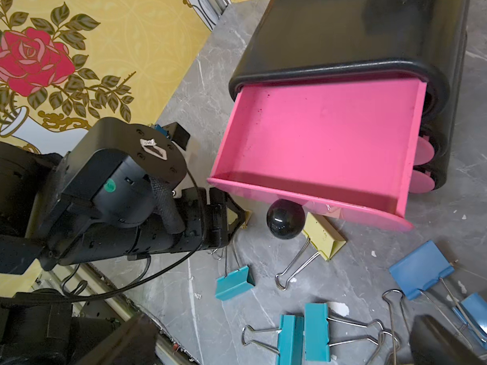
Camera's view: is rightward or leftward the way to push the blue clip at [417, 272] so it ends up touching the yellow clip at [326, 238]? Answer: leftward
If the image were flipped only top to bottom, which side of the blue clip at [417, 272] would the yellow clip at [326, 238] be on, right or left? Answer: left
